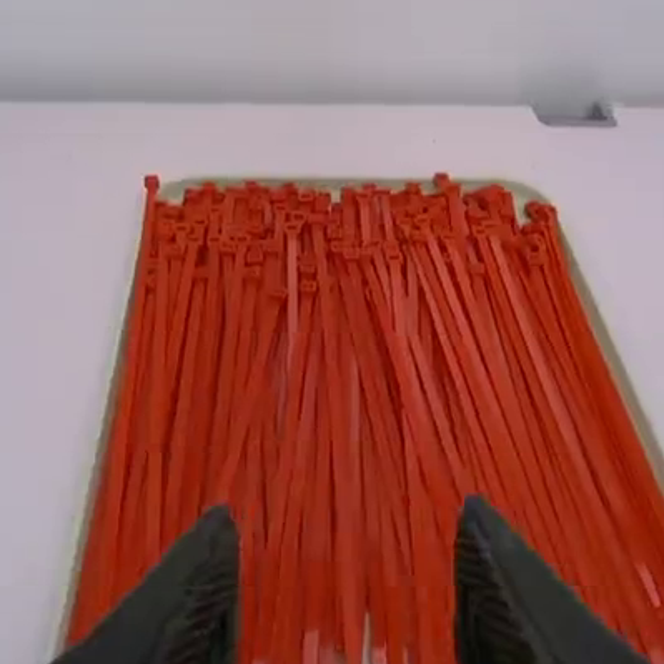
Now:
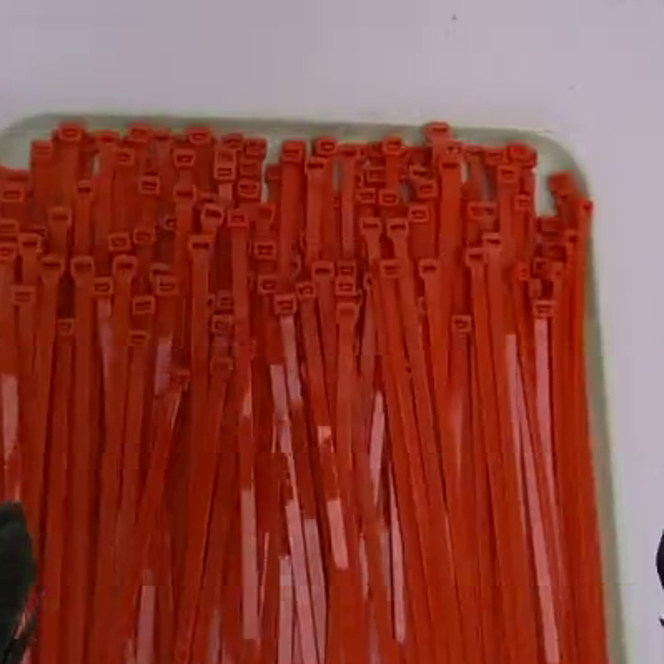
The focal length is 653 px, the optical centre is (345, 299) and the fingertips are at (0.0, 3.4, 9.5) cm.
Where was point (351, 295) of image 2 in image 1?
[396, 251]
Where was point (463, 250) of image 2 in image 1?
[470, 230]
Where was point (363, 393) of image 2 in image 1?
[411, 305]
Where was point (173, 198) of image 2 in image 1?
[273, 212]
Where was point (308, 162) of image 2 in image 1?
[359, 194]
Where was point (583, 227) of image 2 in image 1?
[551, 219]
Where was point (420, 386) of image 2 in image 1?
[452, 296]
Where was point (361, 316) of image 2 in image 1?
[404, 265]
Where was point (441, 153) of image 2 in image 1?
[446, 185]
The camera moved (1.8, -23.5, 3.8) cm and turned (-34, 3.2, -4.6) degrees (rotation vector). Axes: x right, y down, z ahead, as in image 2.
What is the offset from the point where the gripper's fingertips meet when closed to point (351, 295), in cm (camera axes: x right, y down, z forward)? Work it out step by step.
In image 1: (396, 251)
Lens distortion: small
Without the rotation = (396, 251) rotated by (34, -3.2, 4.6) degrees = (390, -209)
Shift in y = -209 - 295 = -504 px
Pixels from centre = -209 - 299 = -508 px
Depth = (focal length · move down - pixels from centre · move ahead) / shift = (653 · (-23.5) - (-508) · 3.8) / (-504) = (-15345.5 - (-1930.4)) / (-504) = -13415.1 / (-504) = 26.6 cm
Right of the camera = (x - centre x) · depth / focal length = (351 - 345) · 26.6 / 653 = 0.2 cm
Down from the camera = (y - centre y) · depth / focal length = (295 - 299) · 26.6 / 653 = -0.2 cm
From the fingertips = (right, down, depth) - fingertips = (0.2, -0.2, 26.6) - (0.0, 3.4, 9.5) = (0.2, -3.6, 17.1) cm
Would closing now pinch that exact spot? no
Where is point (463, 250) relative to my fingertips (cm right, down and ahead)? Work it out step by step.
In image 1: (470, 230)
Lens distortion: small
Without the rotation = (470, 230) rotated by (34, -3.2, 4.6) degrees = (487, -231)
Shift in y = -231 - 250 = -481 px
Pixels from centre = -231 - 299 = -530 px
Depth = (focal length · move down - pixels from centre · move ahead) / shift = (653 · (-23.5) - (-530) · 3.8) / (-481) = (-15345.5 - (-2014)) / (-481) = -13331.5 / (-481) = 27.7 cm
Right of the camera = (x - centre x) · depth / focal length = (463 - 345) · 27.7 / 653 = 5.0 cm
Down from the camera = (y - centre y) · depth / focal length = (250 - 299) · 27.7 / 653 = -2.1 cm
From the fingertips = (right, down, depth) - fingertips = (5.0, -2.1, 27.7) - (0.0, 3.4, 9.5) = (5.0, -5.5, 18.2) cm
Would closing now pinch that exact spot? no
